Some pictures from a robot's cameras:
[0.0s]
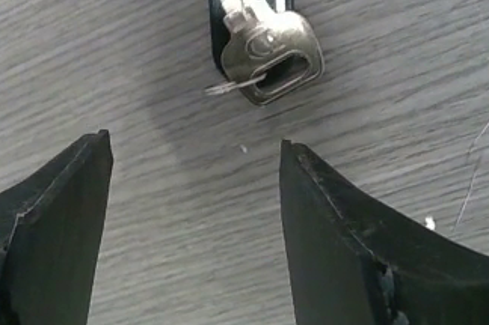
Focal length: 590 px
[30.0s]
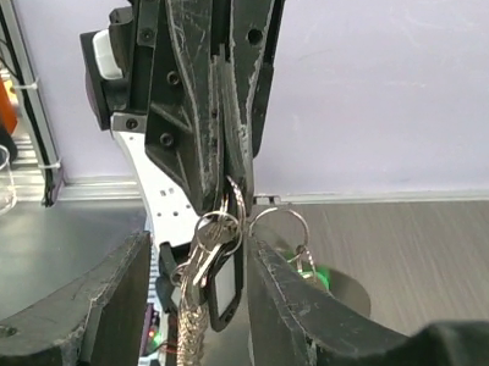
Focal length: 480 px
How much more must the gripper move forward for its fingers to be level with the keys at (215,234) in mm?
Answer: 17 millimetres.
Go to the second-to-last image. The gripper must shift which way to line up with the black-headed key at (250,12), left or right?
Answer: Right.
